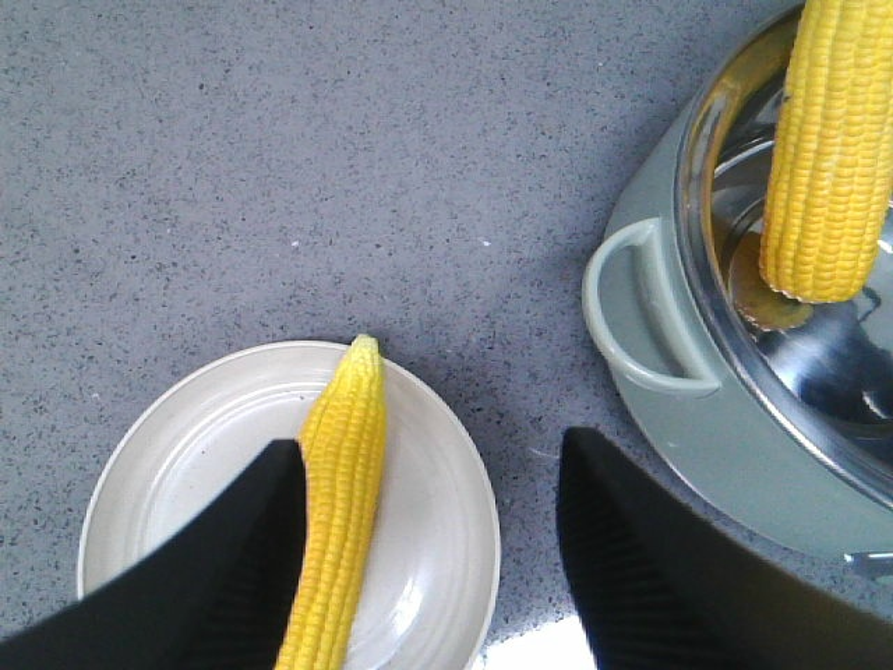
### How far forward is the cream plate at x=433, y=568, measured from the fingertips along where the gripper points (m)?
0.174 meters in the pointing direction.

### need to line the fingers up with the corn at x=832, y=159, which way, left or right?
Right, I think.

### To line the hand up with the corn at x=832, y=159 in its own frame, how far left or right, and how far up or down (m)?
Go 0.167 meters right and 0.024 meters up.

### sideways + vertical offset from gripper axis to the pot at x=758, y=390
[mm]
Move the gripper 119 millimeters right and 46 millimeters down.

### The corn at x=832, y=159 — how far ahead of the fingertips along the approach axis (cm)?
18.2 centimeters more.

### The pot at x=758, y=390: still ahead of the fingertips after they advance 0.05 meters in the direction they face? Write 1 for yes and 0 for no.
1

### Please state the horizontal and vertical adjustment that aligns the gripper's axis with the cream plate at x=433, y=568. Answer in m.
Go 0.004 meters right and 0.179 meters down.

